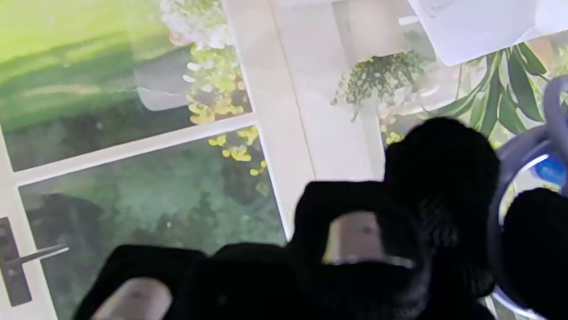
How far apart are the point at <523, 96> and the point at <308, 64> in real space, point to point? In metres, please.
Roughly 0.290m.
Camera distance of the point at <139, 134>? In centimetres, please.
Depth: 40.5cm.
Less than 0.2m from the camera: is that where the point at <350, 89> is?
no
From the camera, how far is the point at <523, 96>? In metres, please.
About 0.548m.
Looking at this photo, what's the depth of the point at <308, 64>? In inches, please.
About 17.9in.
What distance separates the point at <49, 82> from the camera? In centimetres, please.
The camera is 38.7cm from the point at <49, 82>.
